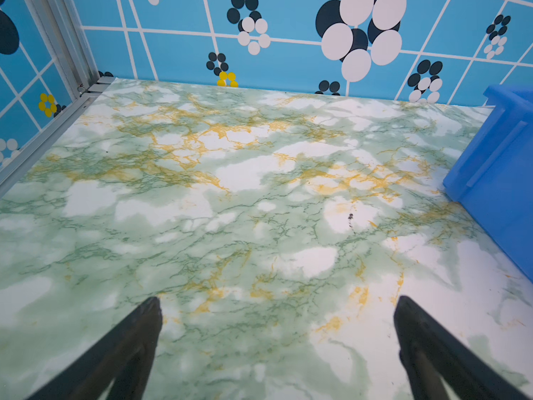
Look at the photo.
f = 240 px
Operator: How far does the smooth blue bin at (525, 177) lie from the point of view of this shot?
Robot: From the look of it, the smooth blue bin is 206 millimetres from the camera.
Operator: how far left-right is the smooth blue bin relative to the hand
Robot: The lateral offset of the smooth blue bin from the gripper fingertips is 223 millimetres right.
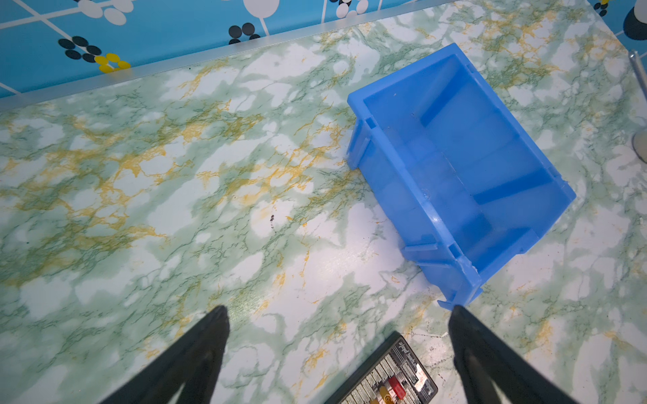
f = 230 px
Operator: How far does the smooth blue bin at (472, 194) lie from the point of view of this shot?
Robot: From the look of it, the smooth blue bin is 335 millimetres from the camera.
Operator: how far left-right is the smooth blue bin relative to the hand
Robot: The lateral offset of the smooth blue bin from the gripper fingertips is 212 millimetres right.
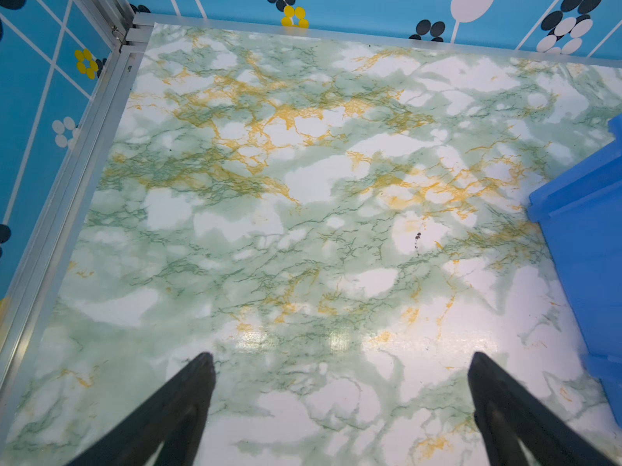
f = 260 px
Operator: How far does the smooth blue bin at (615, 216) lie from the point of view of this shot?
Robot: From the look of it, the smooth blue bin is 207 millimetres from the camera.
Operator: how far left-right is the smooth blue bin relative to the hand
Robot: The lateral offset of the smooth blue bin from the gripper fingertips is 226 millimetres right.
